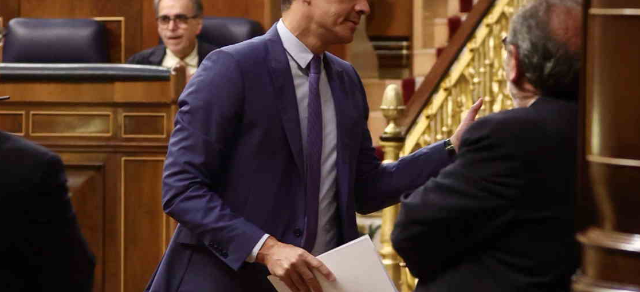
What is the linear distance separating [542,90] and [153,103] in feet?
15.8

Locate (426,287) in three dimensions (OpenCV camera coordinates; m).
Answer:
(0.19, 0.25, 4.81)

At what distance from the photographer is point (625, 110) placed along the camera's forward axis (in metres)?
3.14

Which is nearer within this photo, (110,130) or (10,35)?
(110,130)

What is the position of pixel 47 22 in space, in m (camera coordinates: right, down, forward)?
(-1.39, -0.63, 13.64)

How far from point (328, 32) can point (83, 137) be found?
3818 mm

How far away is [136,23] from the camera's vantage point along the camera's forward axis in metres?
14.2

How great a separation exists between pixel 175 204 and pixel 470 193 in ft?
3.47

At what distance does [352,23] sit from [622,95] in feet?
8.82

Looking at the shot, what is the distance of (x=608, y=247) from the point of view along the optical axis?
3.16 m

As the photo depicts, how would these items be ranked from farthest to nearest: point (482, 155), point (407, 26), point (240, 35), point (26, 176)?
point (407, 26), point (240, 35), point (482, 155), point (26, 176)

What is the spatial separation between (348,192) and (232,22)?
732cm

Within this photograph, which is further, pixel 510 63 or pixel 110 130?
pixel 110 130

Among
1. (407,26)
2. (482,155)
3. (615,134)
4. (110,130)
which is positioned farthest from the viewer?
(407,26)

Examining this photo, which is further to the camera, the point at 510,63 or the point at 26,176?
the point at 510,63

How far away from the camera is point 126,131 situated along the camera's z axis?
949 centimetres

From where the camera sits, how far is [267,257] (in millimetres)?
5343

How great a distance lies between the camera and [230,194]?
5.64 m

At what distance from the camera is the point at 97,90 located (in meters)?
9.48

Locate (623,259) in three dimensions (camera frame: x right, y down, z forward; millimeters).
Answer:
(355, 133, 3126)

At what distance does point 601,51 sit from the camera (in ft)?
10.5

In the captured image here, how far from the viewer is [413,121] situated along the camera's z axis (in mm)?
12967

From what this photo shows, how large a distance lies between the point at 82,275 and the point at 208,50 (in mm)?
8688
